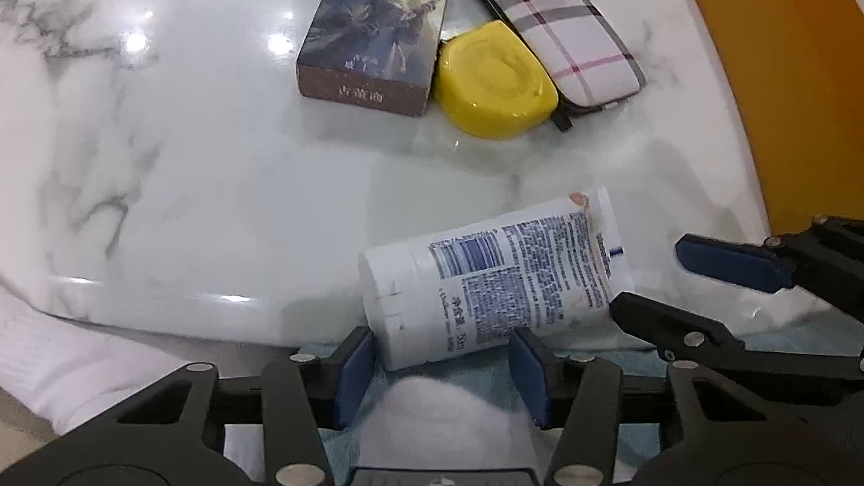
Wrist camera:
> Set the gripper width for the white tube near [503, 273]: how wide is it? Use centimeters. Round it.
It measures about 4 centimeters.
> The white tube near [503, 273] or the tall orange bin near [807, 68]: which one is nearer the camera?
The white tube.
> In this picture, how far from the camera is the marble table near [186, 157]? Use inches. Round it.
7 inches.
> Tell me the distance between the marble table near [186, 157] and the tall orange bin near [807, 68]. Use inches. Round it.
Best guess: 12 inches.
